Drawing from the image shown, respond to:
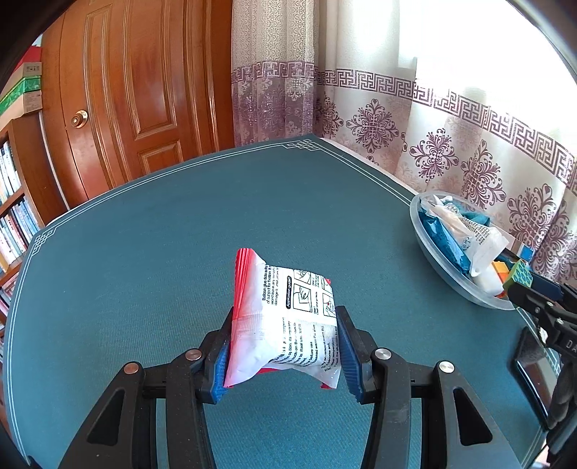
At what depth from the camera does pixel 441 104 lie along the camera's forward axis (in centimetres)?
25.2

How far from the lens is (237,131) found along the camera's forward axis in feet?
2.23

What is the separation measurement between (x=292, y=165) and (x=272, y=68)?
0.972 feet

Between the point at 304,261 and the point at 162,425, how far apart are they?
0.21 metres

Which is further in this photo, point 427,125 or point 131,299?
point 427,125

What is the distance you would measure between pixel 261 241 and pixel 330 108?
0.47 meters

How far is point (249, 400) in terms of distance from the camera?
0.454 ft

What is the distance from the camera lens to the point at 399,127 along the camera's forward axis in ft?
1.39

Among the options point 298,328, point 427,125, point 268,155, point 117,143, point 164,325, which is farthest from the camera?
point 117,143

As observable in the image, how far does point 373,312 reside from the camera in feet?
0.64

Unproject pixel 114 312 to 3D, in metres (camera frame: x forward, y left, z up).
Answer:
(0.175, 0.185, -0.062)

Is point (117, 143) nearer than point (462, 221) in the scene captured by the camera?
No

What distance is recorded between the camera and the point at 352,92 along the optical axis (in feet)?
1.31

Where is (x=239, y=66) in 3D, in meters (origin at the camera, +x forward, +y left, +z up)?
(0.469, 0.149, 0.549)

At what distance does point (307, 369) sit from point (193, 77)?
3.251 feet

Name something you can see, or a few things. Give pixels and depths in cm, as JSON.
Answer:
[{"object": "red-and-white packet", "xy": [285, 318], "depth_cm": 8.8}]

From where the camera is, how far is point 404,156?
1.171ft

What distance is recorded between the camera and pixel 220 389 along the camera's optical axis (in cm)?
6.9
